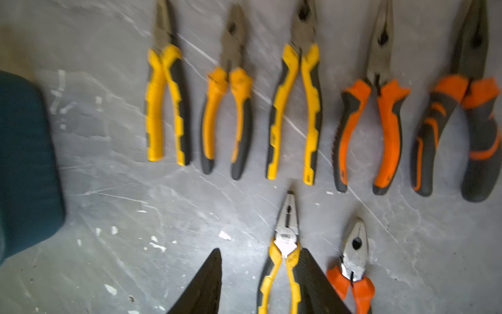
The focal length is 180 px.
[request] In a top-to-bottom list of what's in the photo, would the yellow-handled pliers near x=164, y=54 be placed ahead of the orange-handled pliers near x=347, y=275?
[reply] yes
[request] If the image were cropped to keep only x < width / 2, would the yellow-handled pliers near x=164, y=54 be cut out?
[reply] no
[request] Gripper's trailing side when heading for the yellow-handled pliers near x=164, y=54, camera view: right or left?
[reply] right
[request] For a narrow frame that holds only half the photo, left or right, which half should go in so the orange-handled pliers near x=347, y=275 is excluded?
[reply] left
